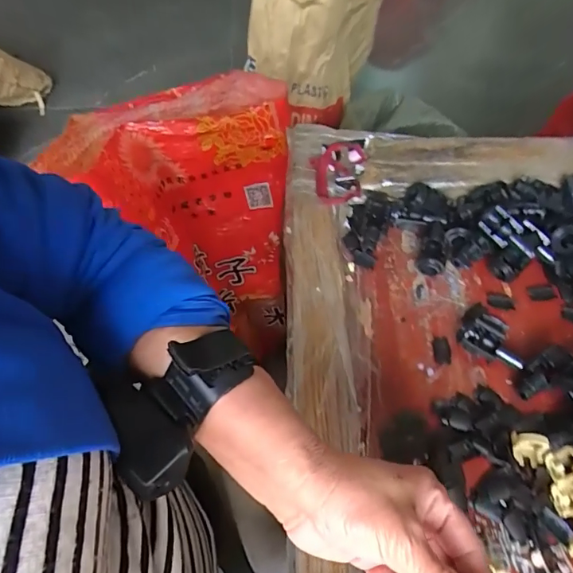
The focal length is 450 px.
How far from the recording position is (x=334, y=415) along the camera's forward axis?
0.331 meters

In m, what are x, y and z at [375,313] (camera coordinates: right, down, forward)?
(0.080, 0.024, 0.395)

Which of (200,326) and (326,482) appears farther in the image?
(200,326)

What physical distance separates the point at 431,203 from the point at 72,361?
1.090 ft

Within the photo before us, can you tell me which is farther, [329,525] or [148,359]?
[148,359]

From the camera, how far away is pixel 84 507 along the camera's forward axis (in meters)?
0.181

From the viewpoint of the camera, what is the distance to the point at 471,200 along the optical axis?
1.368 ft

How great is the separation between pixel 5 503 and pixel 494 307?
0.369m

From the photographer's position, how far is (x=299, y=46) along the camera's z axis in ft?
2.841

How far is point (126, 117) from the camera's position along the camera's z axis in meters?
0.679

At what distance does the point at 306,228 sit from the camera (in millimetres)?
413

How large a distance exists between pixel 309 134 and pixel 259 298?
1.690ft

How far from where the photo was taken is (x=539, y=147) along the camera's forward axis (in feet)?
1.429

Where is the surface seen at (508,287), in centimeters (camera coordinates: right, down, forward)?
(20.5, 0.1, 40.1)

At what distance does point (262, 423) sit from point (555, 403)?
0.252 meters

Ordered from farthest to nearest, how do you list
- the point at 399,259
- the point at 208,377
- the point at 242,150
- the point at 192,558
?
the point at 242,150, the point at 399,259, the point at 192,558, the point at 208,377

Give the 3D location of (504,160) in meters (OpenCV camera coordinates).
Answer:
(0.219, -0.127, 0.436)

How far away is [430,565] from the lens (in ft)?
0.660

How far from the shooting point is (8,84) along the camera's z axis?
63.93 inches

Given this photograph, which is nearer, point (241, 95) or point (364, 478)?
point (364, 478)

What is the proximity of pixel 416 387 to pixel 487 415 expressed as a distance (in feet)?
0.183

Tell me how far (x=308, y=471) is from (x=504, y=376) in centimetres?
21.6

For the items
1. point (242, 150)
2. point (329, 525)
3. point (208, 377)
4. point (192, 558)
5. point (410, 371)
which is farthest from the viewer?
point (242, 150)
